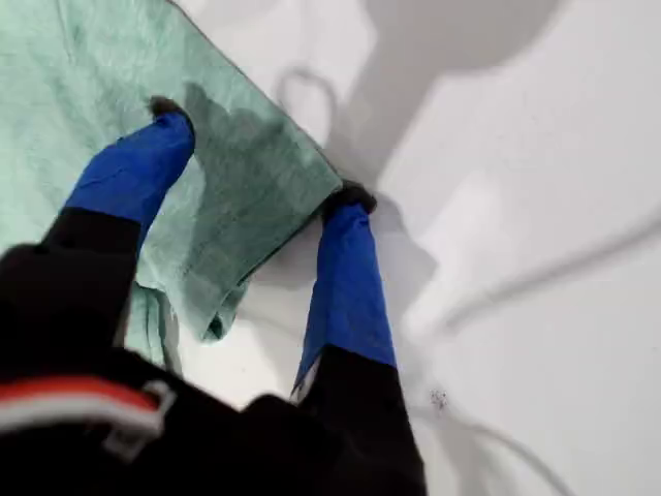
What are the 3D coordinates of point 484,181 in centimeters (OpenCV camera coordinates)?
(5.1, -2.2, 16.5)

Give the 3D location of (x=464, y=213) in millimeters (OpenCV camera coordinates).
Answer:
(46, -12, 172)

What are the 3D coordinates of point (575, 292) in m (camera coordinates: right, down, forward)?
(0.079, 0.014, 0.163)

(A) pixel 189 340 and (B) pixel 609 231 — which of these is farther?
(A) pixel 189 340

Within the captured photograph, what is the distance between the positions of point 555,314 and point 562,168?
1.90 inches

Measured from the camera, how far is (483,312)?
17.9 centimetres

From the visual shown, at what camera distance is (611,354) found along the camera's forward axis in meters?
0.164

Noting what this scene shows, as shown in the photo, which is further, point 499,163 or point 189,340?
point 189,340

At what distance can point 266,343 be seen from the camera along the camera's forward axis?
238mm

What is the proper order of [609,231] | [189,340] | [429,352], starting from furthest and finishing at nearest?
[189,340] > [429,352] > [609,231]

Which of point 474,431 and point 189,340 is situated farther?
point 189,340

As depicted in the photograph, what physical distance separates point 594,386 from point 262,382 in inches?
5.63

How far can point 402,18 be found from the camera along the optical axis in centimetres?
16.2

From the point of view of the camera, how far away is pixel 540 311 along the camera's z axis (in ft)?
0.558

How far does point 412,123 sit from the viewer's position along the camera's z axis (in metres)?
0.170

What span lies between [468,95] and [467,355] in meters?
0.092

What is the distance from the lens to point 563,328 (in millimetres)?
168

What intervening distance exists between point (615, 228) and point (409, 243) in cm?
6.4

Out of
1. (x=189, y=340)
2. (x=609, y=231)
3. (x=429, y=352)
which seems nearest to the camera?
(x=609, y=231)

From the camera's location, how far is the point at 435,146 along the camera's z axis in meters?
0.169

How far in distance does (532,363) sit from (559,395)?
0.045ft

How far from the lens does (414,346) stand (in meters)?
0.196
